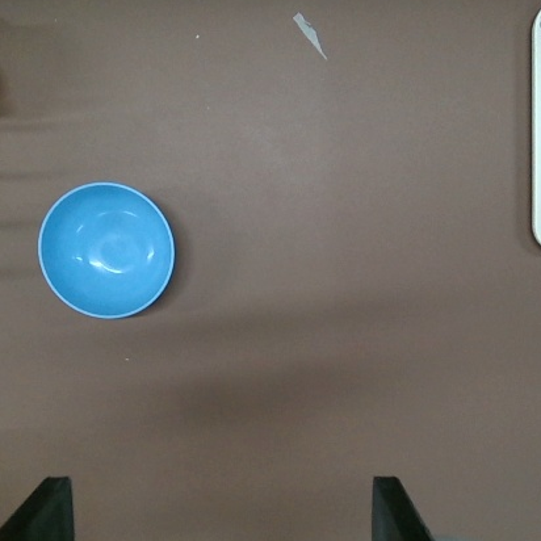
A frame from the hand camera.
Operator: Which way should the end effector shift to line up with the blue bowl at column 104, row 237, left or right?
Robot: Compared with the jaws, the blue bowl is off to the left.
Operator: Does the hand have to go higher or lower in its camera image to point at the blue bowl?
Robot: For the jaws to point directly at the blue bowl, the camera frame direction is up.
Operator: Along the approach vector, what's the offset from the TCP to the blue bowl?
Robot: The forward offset of the blue bowl from the gripper's fingertips along the gripper's axis is 38.2 cm.
